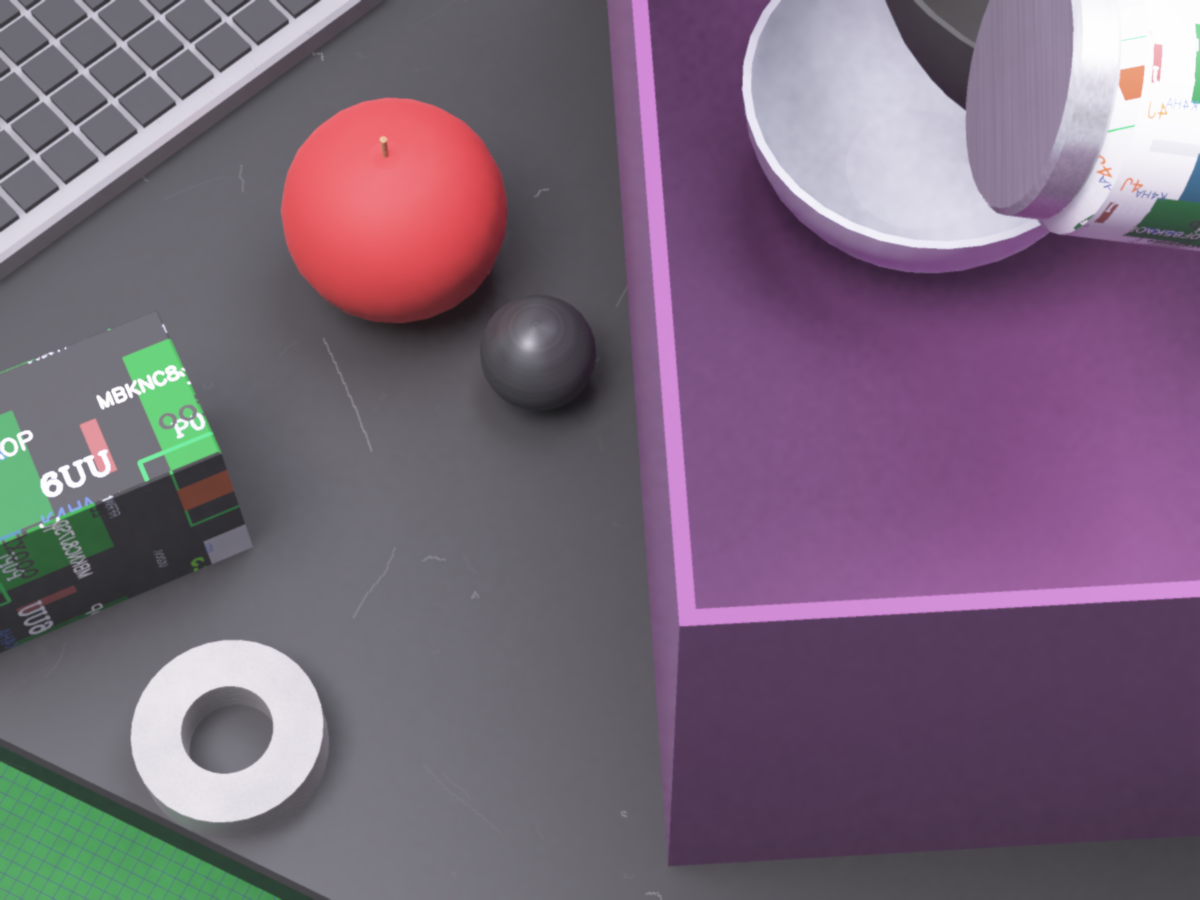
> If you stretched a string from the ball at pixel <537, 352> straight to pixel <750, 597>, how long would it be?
around 11.7 centimeters
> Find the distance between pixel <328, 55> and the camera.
around 100.7 centimeters
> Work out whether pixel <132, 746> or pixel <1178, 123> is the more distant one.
pixel <132, 746>
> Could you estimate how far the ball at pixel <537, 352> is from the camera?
around 90.1 centimeters
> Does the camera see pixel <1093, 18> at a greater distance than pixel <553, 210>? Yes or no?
no
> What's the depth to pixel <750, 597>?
around 89.9 centimeters
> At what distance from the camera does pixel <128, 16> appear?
around 99.6 centimeters
